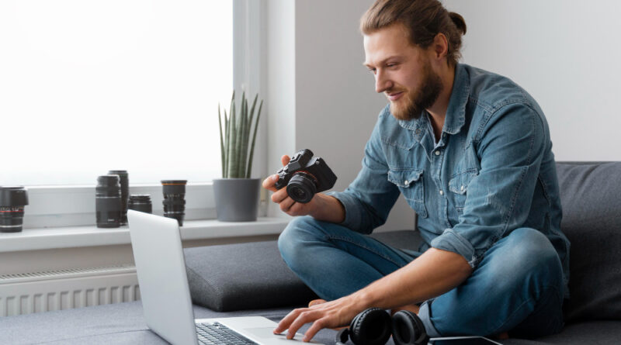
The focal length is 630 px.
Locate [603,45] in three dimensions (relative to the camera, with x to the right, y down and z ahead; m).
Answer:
(0.94, -0.41, 2.02)

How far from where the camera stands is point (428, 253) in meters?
1.35

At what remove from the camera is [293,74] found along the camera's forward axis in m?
2.51

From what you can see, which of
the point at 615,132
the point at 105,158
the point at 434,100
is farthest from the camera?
the point at 105,158

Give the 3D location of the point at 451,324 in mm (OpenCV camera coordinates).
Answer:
(307, 331, 1373)

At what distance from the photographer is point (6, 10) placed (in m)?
2.15

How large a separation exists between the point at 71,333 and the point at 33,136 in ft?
3.19

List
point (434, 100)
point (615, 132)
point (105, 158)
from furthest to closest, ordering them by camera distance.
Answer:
point (105, 158) > point (615, 132) > point (434, 100)

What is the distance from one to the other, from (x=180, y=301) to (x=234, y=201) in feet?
4.13

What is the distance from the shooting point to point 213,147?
2602mm

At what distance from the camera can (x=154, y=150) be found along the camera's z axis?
96.8 inches

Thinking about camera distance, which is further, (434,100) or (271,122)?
(271,122)

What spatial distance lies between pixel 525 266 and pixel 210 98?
1644 millimetres

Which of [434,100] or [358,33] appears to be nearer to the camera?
[434,100]

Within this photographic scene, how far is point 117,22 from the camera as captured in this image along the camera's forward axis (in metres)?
2.37

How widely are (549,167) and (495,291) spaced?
390 mm

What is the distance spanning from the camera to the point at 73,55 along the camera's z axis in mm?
2281

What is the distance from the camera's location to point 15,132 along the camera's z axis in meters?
2.18

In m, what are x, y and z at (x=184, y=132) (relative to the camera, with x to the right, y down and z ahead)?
(-0.51, -0.16, 2.53)

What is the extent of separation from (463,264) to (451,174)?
13.3 inches

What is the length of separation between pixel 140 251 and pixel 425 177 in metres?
0.79

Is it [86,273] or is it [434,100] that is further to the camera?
[86,273]

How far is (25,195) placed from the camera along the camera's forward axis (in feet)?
6.63
